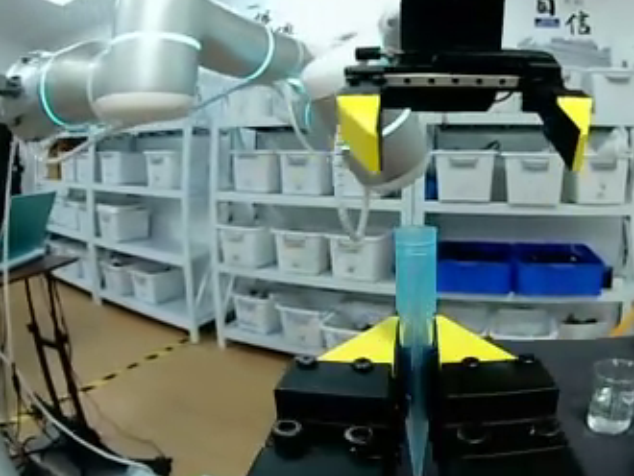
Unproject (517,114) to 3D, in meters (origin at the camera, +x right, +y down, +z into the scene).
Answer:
(0.886, -0.547, 1.585)

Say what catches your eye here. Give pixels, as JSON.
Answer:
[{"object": "tube", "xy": [415, 338]}]

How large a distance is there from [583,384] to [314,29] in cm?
265.9

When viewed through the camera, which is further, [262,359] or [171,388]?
[262,359]

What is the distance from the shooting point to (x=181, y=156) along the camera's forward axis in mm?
2512

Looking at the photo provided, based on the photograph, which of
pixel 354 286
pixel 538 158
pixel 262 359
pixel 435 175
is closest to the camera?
pixel 538 158

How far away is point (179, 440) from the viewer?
4.909 feet

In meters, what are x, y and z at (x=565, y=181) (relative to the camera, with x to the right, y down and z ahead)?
(1.125, -0.237, 1.584)

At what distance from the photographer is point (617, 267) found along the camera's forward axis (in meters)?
1.887

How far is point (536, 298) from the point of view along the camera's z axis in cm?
165.1

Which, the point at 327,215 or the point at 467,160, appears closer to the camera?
the point at 467,160

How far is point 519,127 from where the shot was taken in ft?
6.439

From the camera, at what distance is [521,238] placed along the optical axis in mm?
2157

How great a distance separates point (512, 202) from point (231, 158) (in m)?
1.646

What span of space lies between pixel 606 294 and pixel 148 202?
3.300 meters

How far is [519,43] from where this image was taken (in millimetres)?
1972

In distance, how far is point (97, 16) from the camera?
11.267 feet

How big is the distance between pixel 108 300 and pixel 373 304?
234.6 cm
